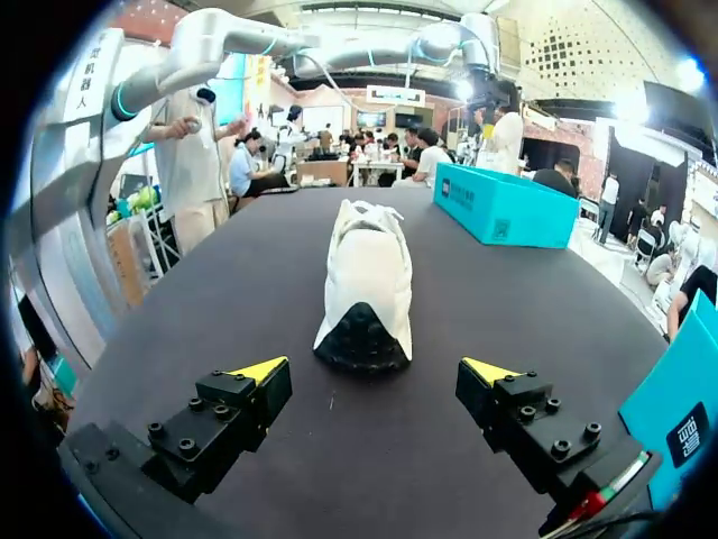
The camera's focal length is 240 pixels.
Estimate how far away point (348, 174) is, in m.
2.663
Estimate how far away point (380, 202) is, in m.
0.713
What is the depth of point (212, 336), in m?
0.216
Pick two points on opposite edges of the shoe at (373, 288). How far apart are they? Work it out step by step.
Physical span ≈ 6.8 cm
Edge pixels: (325, 281), (410, 295)
Span in pixels = √((410 − 325)² + (295 − 281)²) = 86 px
